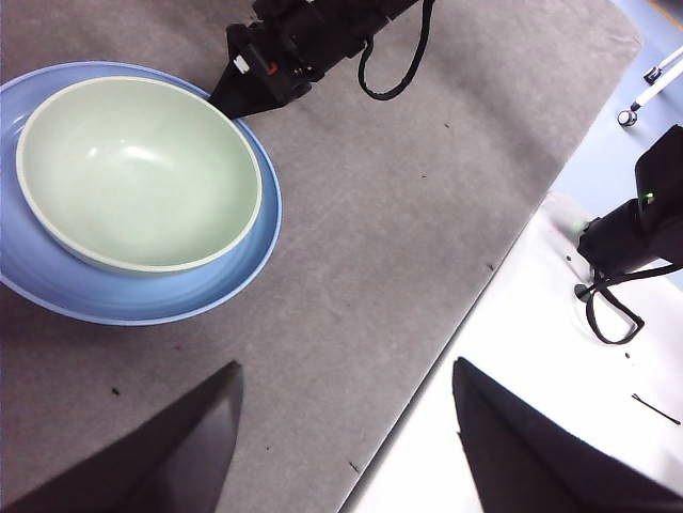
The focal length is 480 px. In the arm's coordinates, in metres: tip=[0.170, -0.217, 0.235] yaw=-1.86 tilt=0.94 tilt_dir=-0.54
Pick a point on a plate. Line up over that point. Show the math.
Plate: at (213, 289)
Going straight down, the gripper lands at: (239, 478)
Error right in the picture ≈ -0.034 m
Error up in the picture ≈ 0.103 m
Picture right, in the arm's axes = (cos(yaw), sin(yaw)) = (cos(-1.86), sin(-1.86)) = (-0.285, -0.958)
Picture up, in the arm's axes = (-sin(yaw), cos(yaw)) = (0.958, -0.285)
Move = error right * picture right + error up * picture up = -0.034 * (-0.285, -0.958) + 0.103 * (0.958, -0.285) = (0.108, 0.003) m
Target = tip + move = (0.170, -0.217) + (0.108, 0.003) = (0.278, -0.214) m
Length of the move = sqrt(0.108^2 + 0.003^2) = 0.108 m
Lined up already (within 0.02 m)? 0.108 >= 0.02, so no
